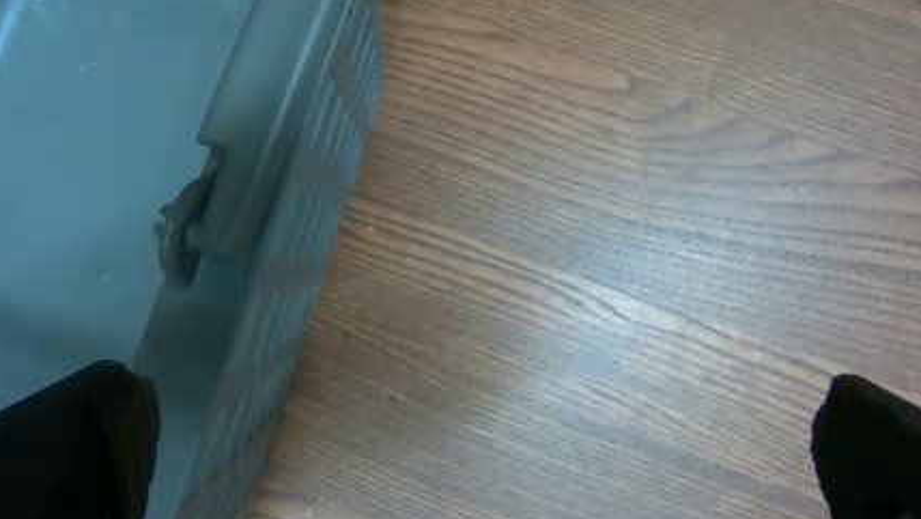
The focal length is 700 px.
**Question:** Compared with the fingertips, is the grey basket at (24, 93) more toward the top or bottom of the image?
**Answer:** Top

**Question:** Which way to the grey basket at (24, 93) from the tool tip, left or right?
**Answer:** Left

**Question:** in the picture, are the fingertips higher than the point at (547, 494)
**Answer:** Yes

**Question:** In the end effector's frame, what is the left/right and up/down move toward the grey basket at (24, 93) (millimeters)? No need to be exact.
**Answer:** 255mm left; 66mm down

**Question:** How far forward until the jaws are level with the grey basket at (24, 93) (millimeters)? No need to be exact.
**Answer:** Around 295mm

